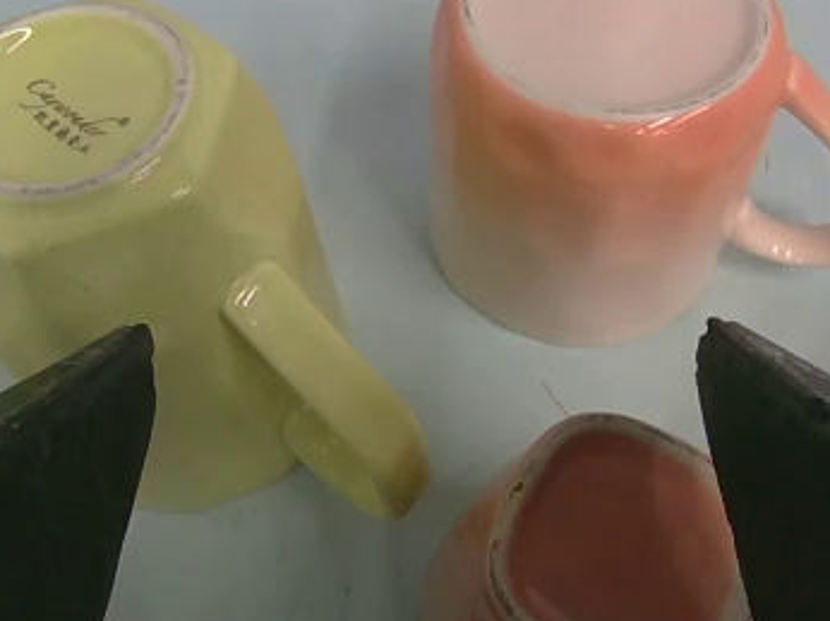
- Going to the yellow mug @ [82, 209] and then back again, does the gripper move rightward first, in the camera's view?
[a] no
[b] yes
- a
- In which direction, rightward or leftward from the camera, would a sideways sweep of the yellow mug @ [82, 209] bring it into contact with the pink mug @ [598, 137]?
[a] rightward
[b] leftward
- a
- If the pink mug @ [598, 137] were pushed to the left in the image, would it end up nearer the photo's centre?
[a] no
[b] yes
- b
